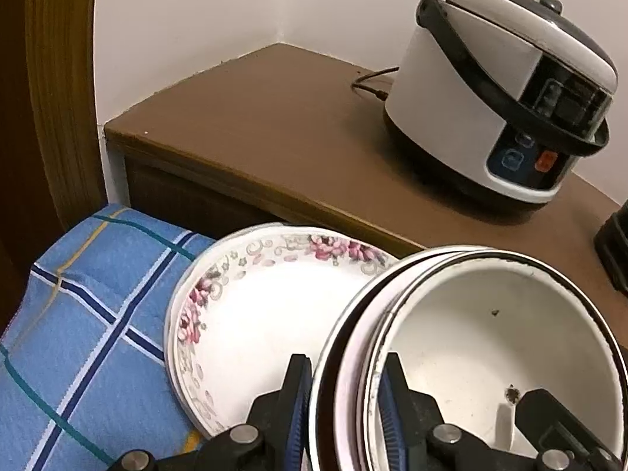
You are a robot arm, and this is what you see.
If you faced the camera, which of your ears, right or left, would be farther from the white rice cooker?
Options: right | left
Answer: right
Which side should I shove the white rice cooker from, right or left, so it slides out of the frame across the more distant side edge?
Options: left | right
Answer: right
